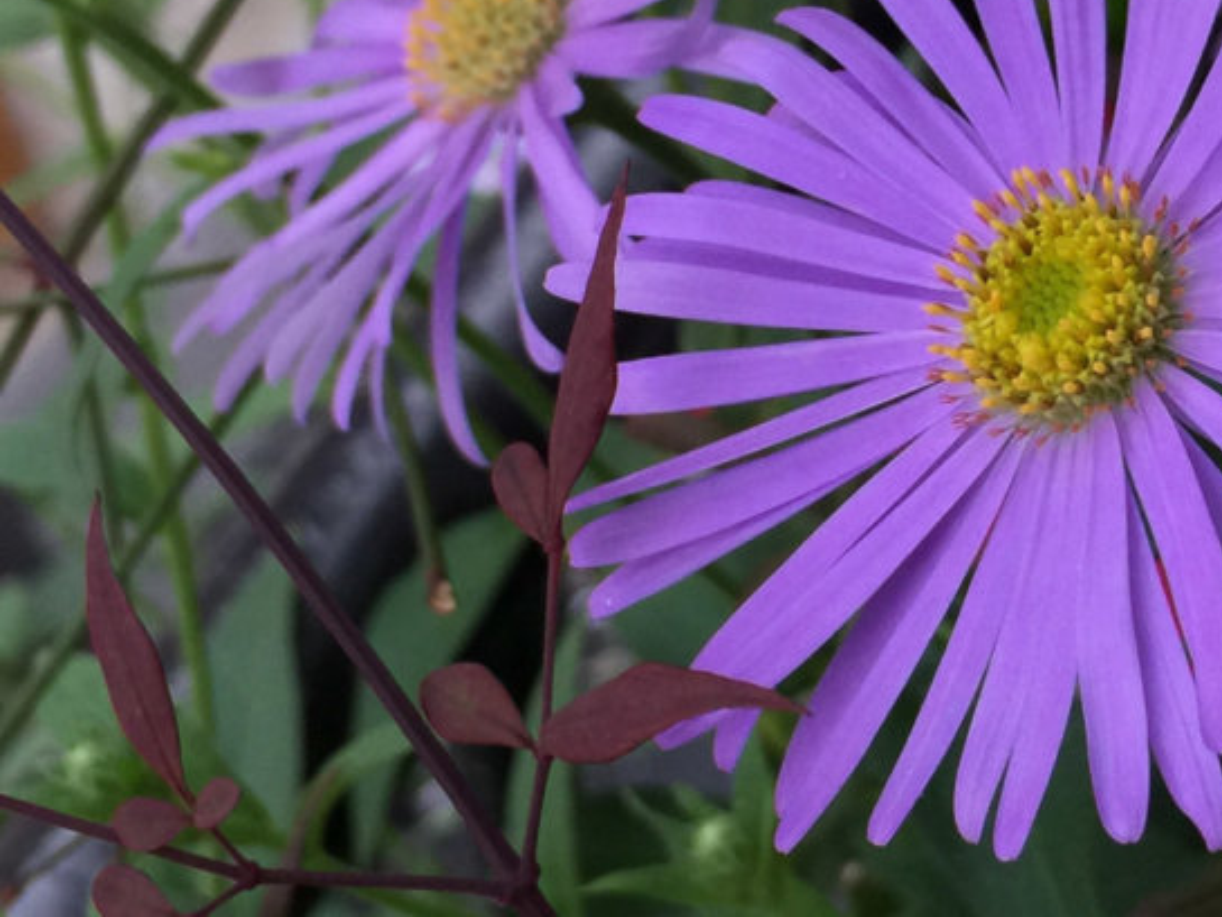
Question: Give me the depth of the yellow disc floret located at (1061, 299). Give it in mm. Just the number.
Answer: 151

Question: i need the depth for pixel (958, 456)
Give it in mm. Just the number.
Answer: 142

Question: Please tell me the depth of pixel (902, 590) as seen from the camera. Give it in mm. Just the number.
Answer: 134

